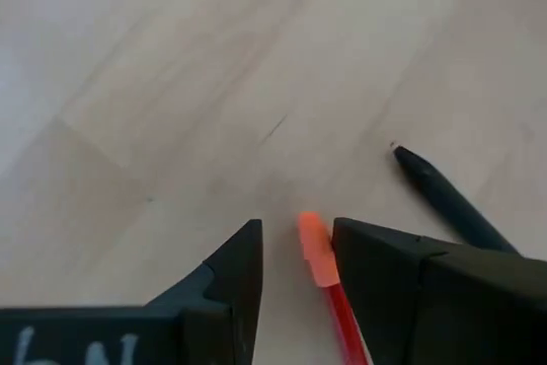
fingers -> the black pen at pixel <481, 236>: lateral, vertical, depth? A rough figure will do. Right by 6 cm, down by 0 cm and forward by 0 cm.
